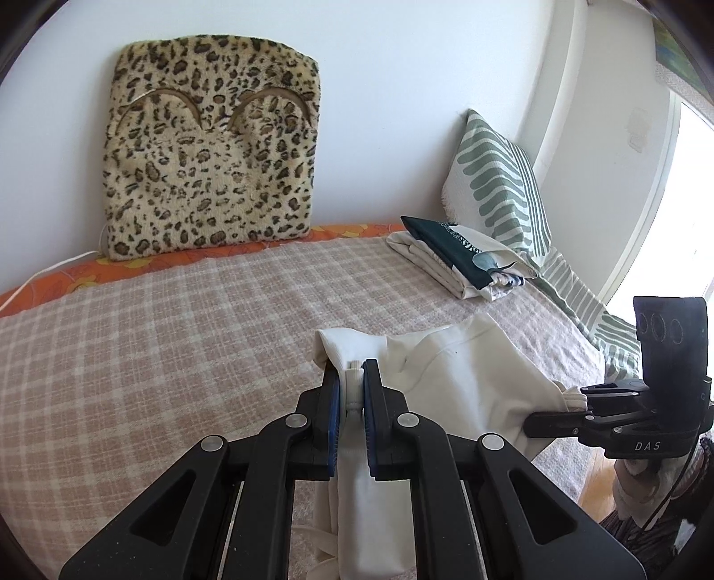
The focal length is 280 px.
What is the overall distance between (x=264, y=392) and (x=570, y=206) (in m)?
1.67

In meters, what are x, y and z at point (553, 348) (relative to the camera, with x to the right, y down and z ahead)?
(0.389, 0.101, 0.418)

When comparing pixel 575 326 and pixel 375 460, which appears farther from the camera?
pixel 575 326

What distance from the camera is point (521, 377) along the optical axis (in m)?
0.16

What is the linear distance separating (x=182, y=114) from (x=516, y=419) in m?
0.52

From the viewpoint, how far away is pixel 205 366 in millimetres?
233

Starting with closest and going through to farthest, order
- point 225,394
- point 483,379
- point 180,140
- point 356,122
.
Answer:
point 483,379
point 225,394
point 180,140
point 356,122

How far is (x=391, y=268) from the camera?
480mm

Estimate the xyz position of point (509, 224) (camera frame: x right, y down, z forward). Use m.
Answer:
(0.469, -0.213, 0.703)

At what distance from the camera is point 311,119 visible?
1.306 ft

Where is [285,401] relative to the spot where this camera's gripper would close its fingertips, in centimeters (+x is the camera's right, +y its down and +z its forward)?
(-5.9, 5.9, 9.6)

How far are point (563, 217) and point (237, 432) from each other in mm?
1694

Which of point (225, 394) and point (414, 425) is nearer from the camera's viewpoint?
point (414, 425)

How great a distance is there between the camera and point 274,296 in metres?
0.34

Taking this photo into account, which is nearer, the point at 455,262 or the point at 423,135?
the point at 455,262

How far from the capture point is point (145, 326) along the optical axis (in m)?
0.24

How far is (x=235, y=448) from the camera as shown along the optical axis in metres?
0.07

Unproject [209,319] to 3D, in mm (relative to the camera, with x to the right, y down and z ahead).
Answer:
(-160, 26, 280)

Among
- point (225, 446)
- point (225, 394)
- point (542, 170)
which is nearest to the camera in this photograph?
point (225, 446)

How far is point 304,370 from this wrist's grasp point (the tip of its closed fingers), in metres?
0.14

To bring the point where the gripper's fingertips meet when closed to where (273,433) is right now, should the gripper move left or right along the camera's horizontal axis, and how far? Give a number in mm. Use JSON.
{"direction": "left", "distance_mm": 23}

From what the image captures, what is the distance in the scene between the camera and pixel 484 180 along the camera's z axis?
73.0 cm

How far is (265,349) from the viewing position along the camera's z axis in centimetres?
27.1

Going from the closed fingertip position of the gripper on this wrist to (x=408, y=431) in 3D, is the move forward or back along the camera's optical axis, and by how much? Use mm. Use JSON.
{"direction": "back", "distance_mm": 59}

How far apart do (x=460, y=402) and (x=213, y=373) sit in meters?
0.21

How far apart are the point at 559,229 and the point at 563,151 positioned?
460 mm

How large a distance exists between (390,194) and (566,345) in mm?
588
